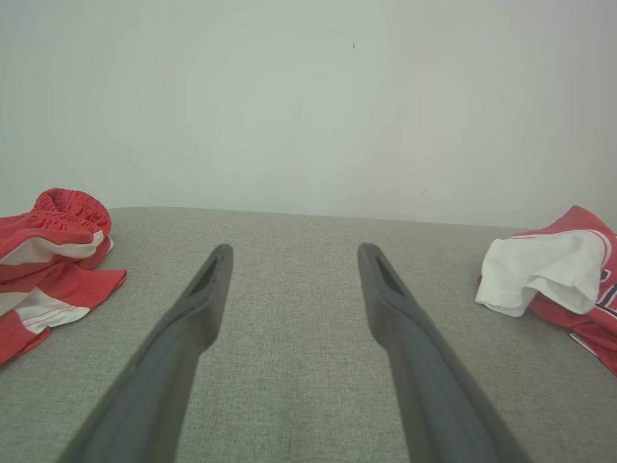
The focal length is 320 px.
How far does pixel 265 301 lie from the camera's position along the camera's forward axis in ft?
0.916

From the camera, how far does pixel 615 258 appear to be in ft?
0.937

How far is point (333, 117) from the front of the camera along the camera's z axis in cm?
57.5

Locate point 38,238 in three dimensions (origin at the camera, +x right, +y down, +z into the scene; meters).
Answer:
(-0.201, 0.005, 0.214)

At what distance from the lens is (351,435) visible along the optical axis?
0.188m

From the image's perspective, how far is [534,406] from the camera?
0.216 m

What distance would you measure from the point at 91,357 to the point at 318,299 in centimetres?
18.8

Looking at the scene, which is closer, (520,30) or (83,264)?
(83,264)

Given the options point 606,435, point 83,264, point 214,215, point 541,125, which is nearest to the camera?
point 606,435

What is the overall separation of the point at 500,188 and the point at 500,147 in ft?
0.274

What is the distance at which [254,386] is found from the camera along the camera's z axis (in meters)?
0.208

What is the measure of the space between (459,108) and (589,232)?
1.222 ft

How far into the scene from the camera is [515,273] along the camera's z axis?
0.298 m

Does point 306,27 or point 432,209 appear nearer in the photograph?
point 306,27

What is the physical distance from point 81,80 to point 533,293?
71.6 centimetres

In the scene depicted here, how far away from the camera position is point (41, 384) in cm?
19.2

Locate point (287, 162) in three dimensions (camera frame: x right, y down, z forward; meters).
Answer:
(-0.041, -0.133, 0.602)

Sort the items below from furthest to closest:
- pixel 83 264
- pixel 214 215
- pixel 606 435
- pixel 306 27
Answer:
pixel 306 27 > pixel 214 215 > pixel 83 264 > pixel 606 435

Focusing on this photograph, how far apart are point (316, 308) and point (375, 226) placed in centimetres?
21.2

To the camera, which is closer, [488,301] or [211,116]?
[488,301]

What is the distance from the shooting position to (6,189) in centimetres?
58.2

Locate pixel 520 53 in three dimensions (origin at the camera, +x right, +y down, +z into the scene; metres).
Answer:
(0.367, -0.308, 0.552)

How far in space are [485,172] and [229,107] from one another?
0.508 m
